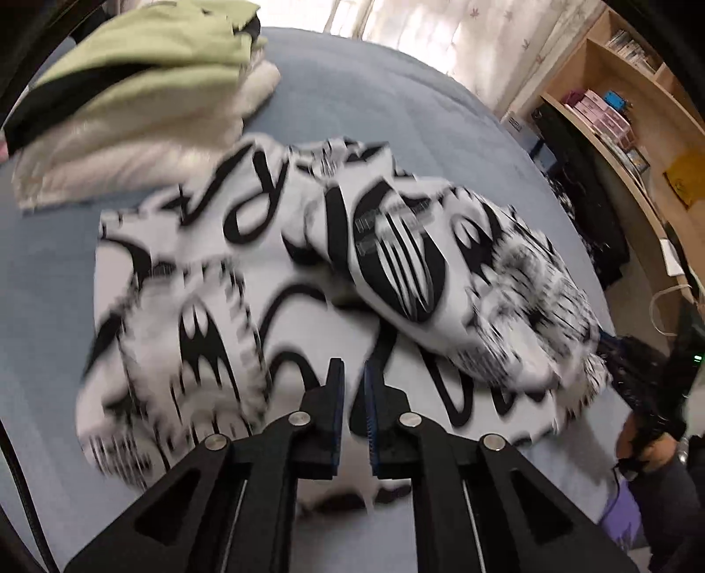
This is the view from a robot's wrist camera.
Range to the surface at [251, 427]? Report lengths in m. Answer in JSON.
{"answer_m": 0.120}
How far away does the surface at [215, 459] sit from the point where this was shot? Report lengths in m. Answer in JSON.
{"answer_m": 0.055}
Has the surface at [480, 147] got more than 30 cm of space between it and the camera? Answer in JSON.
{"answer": true}
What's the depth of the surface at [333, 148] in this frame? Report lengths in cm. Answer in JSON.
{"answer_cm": 22.1}
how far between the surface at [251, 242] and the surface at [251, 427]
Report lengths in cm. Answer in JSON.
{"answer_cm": 10.5}
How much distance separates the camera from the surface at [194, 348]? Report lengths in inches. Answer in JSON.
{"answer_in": 4.7}
